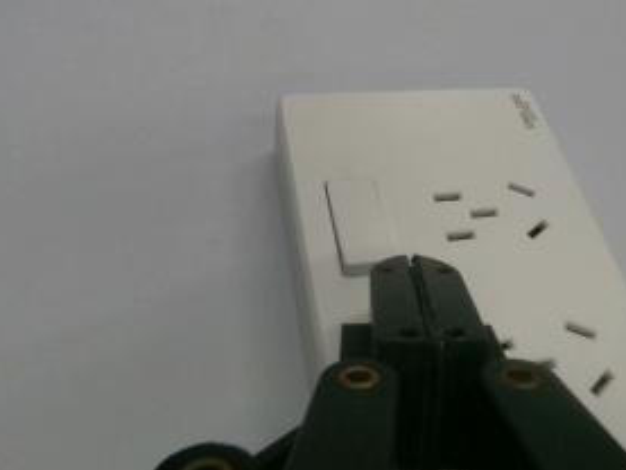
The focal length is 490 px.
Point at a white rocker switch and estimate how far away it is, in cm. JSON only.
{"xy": [362, 224], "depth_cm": 12.7}
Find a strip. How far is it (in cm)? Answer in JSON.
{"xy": [511, 281], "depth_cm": 12.7}
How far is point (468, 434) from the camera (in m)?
0.08
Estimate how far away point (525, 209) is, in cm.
13.9
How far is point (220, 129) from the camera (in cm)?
16.7
